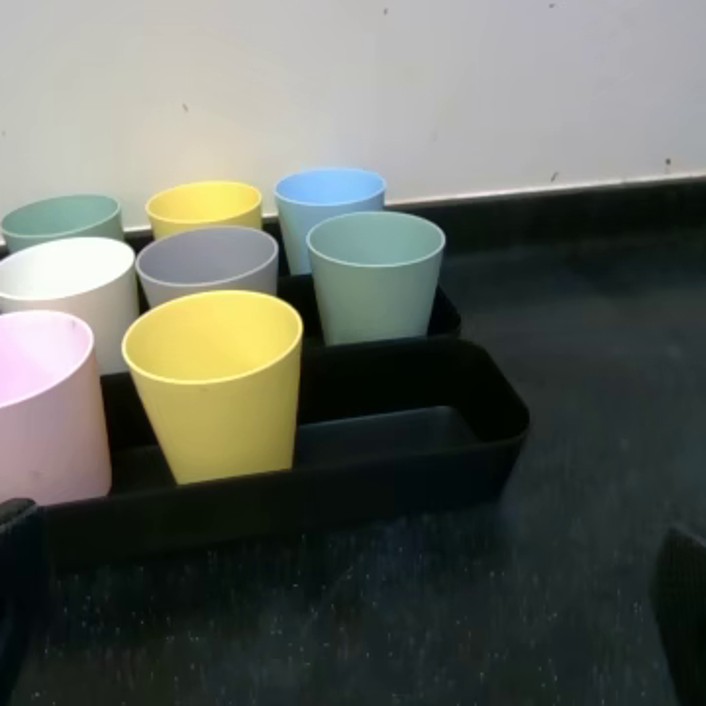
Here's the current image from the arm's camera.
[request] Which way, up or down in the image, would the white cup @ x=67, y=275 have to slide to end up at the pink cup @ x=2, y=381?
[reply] down
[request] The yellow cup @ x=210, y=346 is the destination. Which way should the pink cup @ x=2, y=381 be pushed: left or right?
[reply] right
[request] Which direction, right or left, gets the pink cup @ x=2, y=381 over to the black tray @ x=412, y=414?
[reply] right
